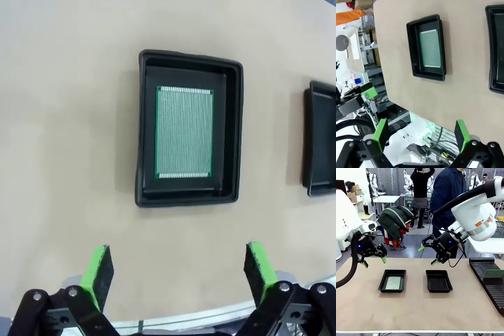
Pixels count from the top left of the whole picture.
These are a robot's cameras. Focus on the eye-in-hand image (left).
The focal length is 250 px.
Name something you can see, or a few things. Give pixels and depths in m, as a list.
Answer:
- BCB [185,131]: 0.334 m

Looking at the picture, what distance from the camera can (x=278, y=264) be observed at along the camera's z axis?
0.409 m

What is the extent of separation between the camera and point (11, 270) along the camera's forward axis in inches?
11.82

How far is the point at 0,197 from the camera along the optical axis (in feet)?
0.941

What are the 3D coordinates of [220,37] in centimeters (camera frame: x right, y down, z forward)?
(7.4, -19.0, 32.7)

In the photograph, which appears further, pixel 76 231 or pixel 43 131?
pixel 76 231

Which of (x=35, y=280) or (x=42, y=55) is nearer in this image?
(x=42, y=55)

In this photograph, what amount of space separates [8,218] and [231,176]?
12.37 inches

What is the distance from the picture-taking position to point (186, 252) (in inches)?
14.16

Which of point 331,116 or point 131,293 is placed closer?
point 131,293

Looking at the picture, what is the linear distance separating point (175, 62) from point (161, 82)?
0.108 feet

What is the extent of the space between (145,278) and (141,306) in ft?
0.184

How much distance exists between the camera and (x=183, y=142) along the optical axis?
0.335m

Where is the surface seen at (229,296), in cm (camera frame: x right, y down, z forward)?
(10.5, 22.4, 39.1)

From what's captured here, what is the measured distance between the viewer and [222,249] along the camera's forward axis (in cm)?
37.4

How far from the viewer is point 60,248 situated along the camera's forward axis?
0.315 meters

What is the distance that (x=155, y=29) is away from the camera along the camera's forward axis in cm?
30.6

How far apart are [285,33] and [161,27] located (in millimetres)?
213
